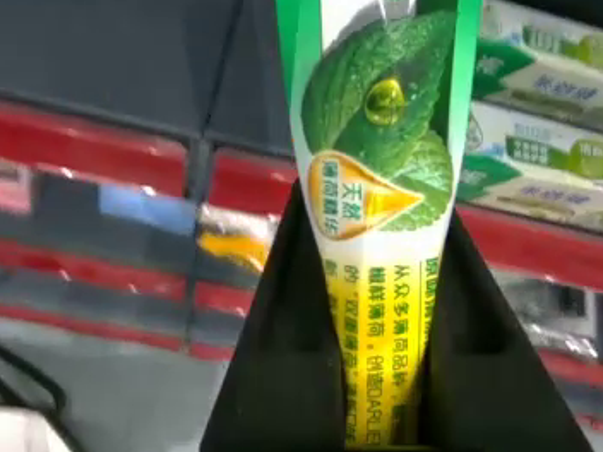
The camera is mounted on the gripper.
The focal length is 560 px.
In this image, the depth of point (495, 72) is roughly 340 millimeters.
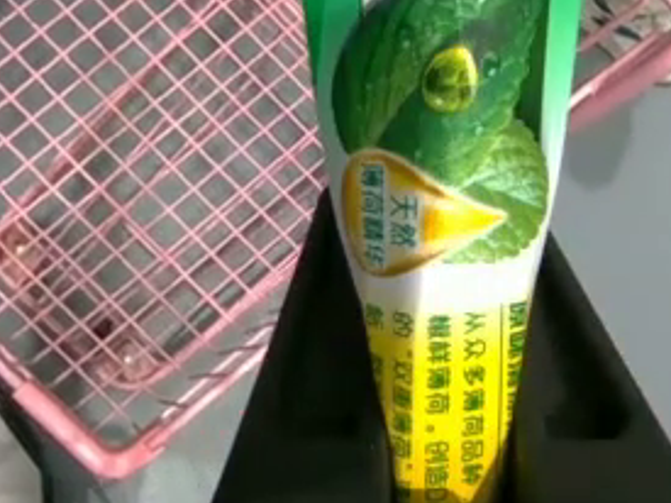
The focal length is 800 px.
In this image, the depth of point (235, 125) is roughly 1211 millimeters.
